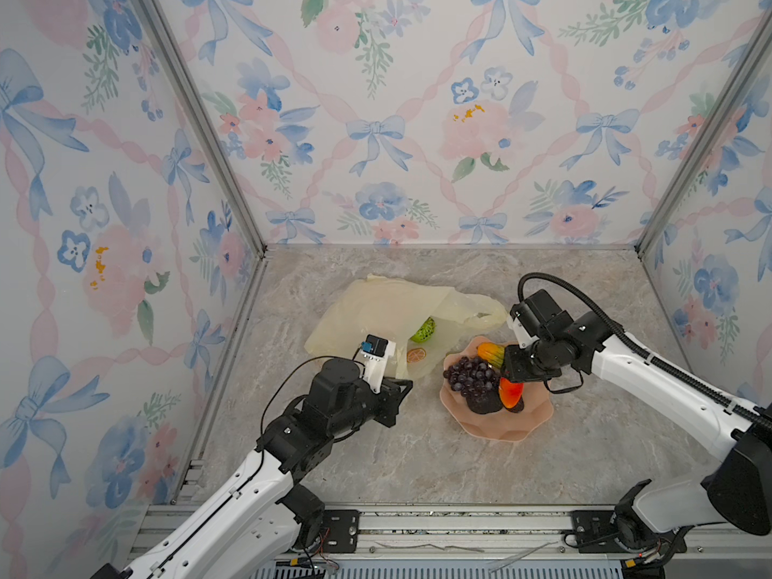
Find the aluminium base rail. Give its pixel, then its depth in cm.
(541, 547), 74.4 cm
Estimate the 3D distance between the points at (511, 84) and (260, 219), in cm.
79.2
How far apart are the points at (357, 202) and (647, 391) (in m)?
0.895
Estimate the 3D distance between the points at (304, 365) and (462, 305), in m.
0.429
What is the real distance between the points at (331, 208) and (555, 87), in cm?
66.6
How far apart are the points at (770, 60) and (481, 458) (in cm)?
102.2
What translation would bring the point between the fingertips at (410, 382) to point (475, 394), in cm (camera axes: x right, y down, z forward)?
13.6, 4.9, 9.8
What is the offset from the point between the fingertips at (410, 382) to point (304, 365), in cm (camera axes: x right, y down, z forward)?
-16.4, -5.6, -12.5
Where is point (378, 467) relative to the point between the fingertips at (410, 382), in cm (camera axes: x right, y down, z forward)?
-7.0, 19.3, 7.0
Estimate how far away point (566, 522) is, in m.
0.777
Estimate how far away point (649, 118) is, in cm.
97.0
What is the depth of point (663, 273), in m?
1.203
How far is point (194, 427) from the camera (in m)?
0.935
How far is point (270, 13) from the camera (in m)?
0.808
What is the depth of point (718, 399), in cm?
46.4
